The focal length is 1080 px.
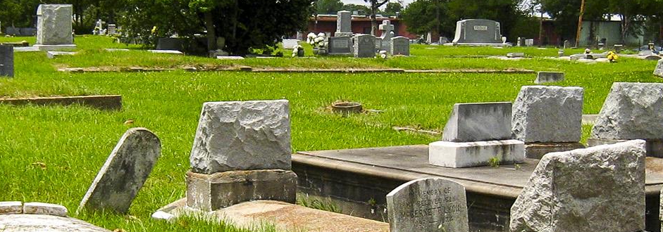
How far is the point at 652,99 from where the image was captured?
10.6 m

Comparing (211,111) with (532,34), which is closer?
(211,111)

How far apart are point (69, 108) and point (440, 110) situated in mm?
6280

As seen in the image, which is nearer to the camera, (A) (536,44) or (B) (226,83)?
(B) (226,83)

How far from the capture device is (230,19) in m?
33.5

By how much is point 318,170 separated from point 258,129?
3.53 feet

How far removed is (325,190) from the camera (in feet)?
29.6

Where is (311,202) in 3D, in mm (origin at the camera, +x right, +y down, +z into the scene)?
(-165, 725, 8962)

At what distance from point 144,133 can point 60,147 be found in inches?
111

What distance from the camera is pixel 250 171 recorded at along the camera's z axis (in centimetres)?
814

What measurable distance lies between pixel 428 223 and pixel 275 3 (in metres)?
28.2

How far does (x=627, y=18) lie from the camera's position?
251ft

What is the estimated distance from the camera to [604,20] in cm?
8008

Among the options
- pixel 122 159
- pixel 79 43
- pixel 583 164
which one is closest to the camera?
pixel 583 164

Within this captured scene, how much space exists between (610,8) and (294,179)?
62742 millimetres

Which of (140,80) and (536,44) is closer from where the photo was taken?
(140,80)

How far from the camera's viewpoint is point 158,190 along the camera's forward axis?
8.94 m

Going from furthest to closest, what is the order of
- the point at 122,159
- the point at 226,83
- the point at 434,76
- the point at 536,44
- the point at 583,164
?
1. the point at 536,44
2. the point at 434,76
3. the point at 226,83
4. the point at 122,159
5. the point at 583,164

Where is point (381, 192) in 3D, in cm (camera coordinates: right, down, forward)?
(39, 60, 842)

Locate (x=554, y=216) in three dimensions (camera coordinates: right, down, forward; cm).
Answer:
(108, 49, 526)

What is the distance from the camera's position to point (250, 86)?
2028 cm

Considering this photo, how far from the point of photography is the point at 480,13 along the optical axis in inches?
3163

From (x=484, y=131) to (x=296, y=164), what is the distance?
1.65 m
